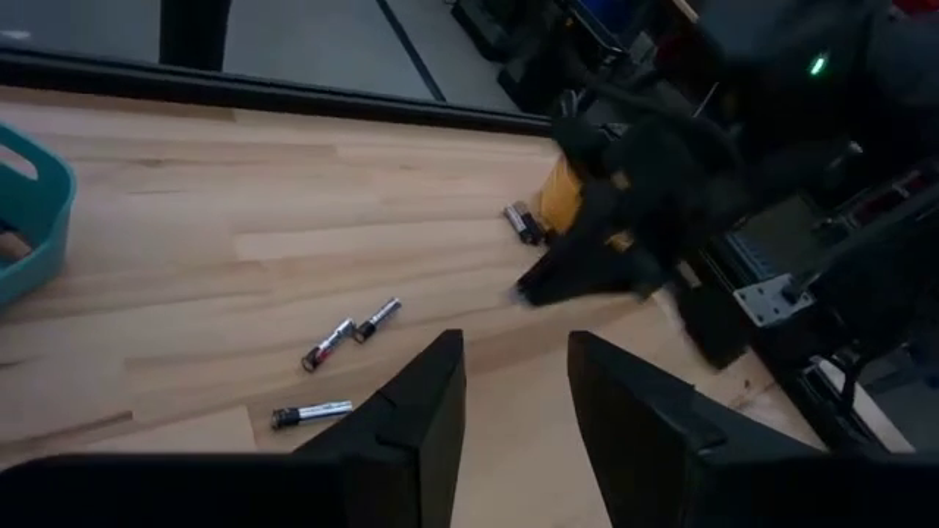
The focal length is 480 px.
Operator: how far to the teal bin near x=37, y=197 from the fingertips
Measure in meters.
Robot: about 0.276 m
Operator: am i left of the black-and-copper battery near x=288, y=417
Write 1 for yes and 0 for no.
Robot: 0
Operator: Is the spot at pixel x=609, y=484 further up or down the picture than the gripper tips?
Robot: down
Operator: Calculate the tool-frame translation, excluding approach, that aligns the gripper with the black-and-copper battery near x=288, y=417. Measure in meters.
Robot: 0.112 m to the left and 0.111 m down
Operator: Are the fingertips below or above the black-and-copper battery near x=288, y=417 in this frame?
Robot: above
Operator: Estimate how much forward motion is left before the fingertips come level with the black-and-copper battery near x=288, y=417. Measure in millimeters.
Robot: about 120 mm
